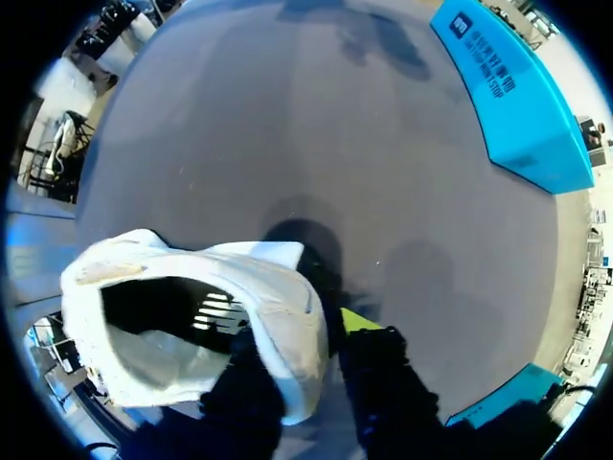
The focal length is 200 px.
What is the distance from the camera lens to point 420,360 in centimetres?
17.2

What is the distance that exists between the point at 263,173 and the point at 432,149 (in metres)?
0.172

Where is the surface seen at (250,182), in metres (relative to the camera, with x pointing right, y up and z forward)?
(-0.060, 0.046, 0.162)

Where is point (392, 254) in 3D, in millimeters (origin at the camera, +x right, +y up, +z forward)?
(64, -17, 170)

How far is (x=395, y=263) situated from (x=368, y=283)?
3.0cm

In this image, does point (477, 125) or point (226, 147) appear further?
point (477, 125)

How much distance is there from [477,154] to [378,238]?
183mm

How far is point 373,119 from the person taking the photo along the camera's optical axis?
0.172m

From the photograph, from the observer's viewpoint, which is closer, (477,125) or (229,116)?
(229,116)

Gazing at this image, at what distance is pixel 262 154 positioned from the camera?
0.163 m

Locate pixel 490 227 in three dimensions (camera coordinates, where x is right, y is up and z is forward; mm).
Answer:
(210, 10, 182)

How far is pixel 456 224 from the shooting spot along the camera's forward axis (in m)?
0.177

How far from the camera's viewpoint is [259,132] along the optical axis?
164 mm

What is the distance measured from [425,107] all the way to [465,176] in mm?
93

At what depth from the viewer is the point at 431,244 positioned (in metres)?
0.174

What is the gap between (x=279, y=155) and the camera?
16.5 cm

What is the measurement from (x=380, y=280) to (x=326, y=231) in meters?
0.065

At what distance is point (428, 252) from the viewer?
0.173m

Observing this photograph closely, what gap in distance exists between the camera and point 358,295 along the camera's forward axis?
0.550 ft

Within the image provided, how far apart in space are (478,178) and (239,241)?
0.270 meters

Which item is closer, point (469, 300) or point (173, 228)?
point (173, 228)
